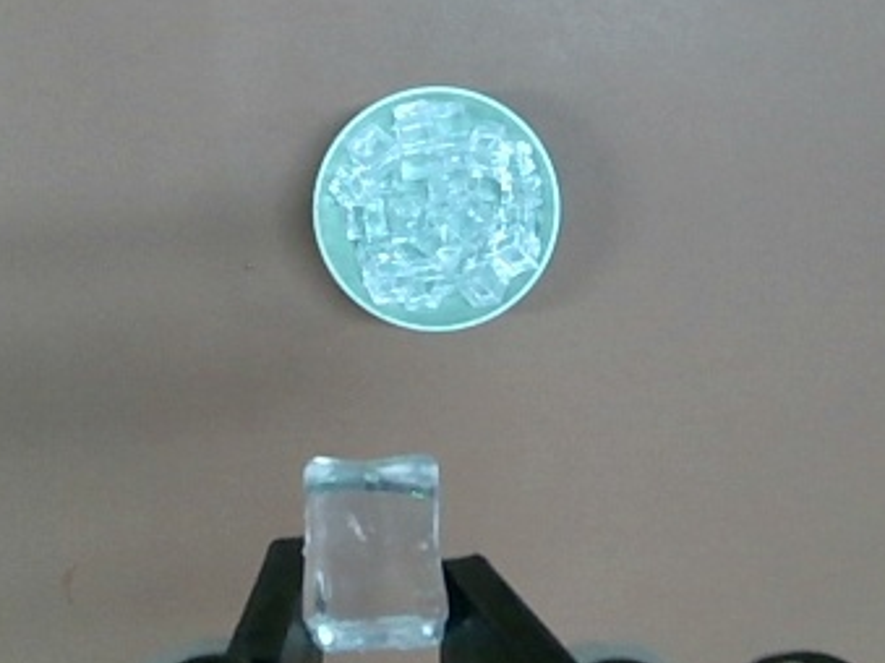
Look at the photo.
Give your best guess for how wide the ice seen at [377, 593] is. 0.7 in
